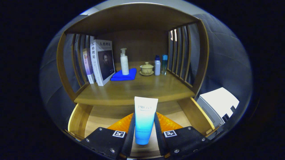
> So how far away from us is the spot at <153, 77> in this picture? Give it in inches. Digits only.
16
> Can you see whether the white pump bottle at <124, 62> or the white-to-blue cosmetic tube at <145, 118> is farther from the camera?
white pump bottle
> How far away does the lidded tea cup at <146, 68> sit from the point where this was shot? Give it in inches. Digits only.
16
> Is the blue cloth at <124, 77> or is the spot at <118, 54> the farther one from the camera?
spot at <118, 54>
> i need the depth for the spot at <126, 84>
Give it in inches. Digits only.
14
